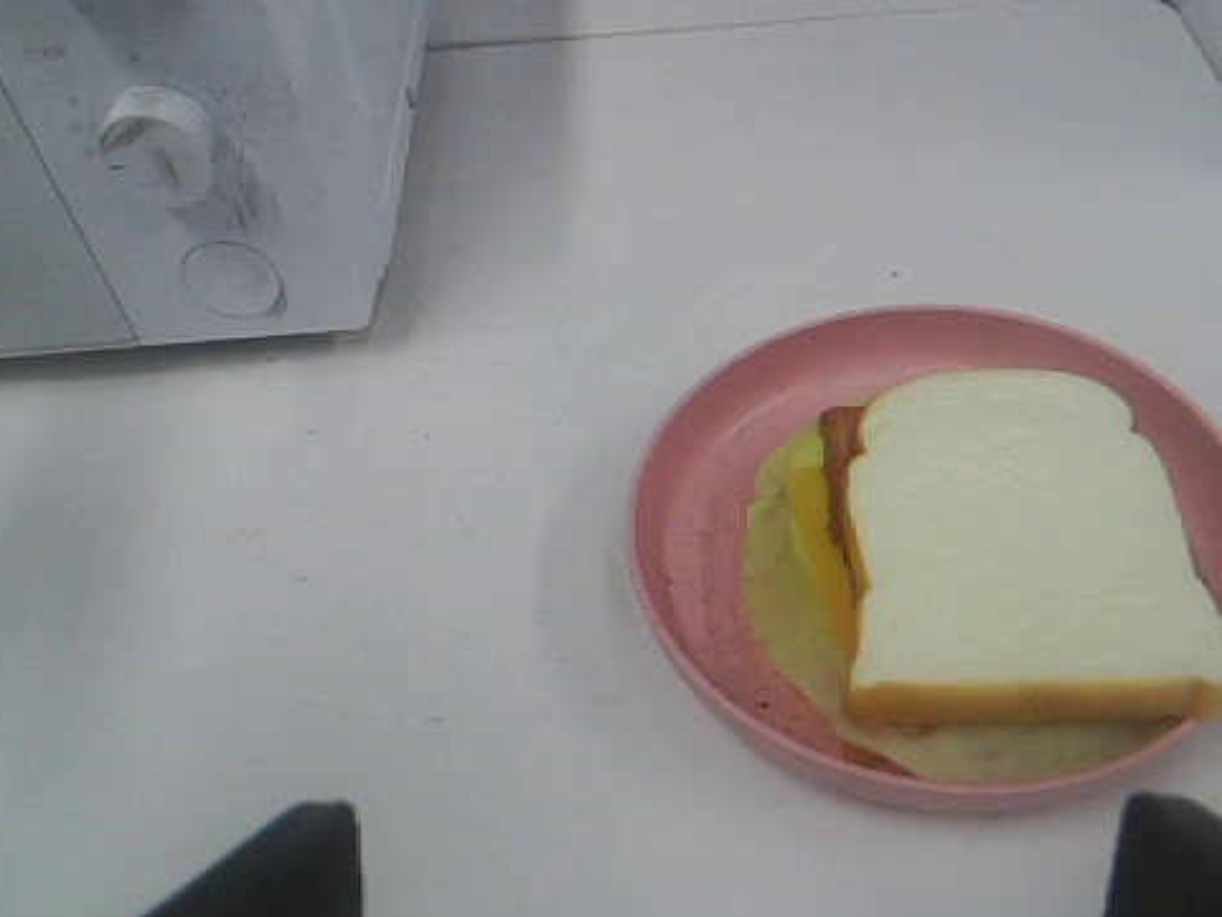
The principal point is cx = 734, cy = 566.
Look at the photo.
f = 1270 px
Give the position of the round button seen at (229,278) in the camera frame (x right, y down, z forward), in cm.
(-19.2, -10.8, 48.8)

